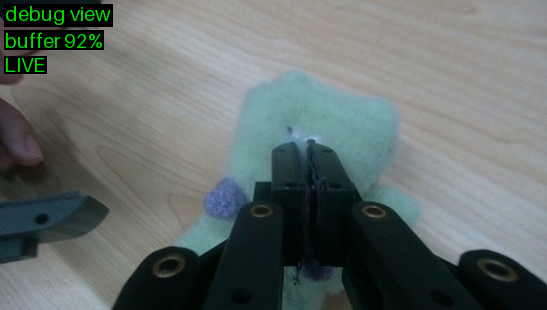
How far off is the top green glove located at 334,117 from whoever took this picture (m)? approximately 0.092 meters
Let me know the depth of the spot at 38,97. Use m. approximately 0.192 meters
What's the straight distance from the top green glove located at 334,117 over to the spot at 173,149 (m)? approximately 0.112 meters
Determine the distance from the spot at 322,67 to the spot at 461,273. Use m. approximately 0.155 meters
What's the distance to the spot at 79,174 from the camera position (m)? approximately 0.167 meters
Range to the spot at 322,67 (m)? approximately 0.187 meters
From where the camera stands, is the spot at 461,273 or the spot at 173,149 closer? the spot at 461,273
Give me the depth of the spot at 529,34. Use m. approximately 0.188 meters
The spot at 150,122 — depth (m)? approximately 0.178 meters
